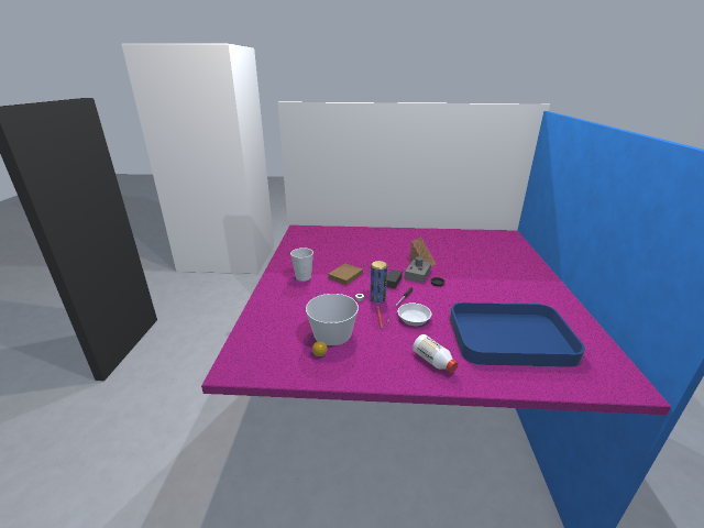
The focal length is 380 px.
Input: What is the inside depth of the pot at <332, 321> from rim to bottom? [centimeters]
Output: approximately 8.7 centimeters
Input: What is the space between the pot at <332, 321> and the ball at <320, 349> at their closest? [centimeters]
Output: approximately 1.8 centimeters
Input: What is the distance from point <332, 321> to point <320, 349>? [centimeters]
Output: approximately 16.3 centimeters
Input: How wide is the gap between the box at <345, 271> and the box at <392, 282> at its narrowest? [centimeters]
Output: approximately 10.3 centimeters
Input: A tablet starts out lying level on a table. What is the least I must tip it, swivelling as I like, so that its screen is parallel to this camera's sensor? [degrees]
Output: approximately 63 deg
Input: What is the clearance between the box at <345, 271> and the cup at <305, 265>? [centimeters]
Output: approximately 6.2 centimeters
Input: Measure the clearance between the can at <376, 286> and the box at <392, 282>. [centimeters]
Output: approximately 6.0 centimeters
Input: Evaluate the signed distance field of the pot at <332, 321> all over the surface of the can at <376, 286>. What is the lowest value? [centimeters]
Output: approximately 13.2 centimeters
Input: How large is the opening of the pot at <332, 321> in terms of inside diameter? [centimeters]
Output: approximately 14.4 centimeters
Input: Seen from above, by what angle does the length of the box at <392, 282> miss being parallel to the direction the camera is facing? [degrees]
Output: approximately 23 deg
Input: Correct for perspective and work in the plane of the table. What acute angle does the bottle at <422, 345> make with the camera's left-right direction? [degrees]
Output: approximately 53 deg
